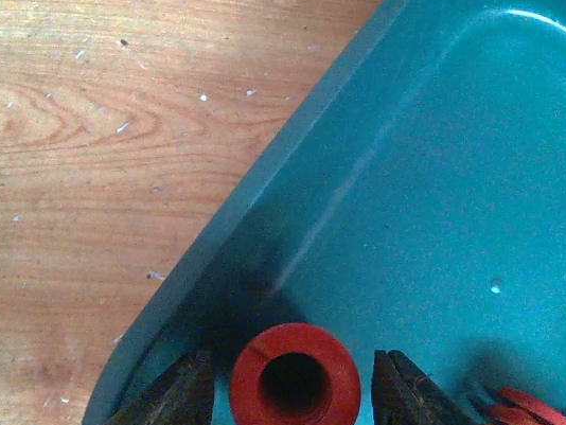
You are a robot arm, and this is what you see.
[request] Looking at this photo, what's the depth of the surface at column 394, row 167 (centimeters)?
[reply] 15.5 cm
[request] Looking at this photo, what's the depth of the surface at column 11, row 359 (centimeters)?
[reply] 13.9 cm
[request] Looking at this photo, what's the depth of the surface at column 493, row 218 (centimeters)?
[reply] 15.2 cm
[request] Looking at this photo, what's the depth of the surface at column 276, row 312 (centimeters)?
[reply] 14.2 cm
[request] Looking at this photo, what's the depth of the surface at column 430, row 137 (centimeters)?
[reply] 15.9 cm
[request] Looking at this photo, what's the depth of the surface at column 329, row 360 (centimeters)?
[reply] 9.2 cm
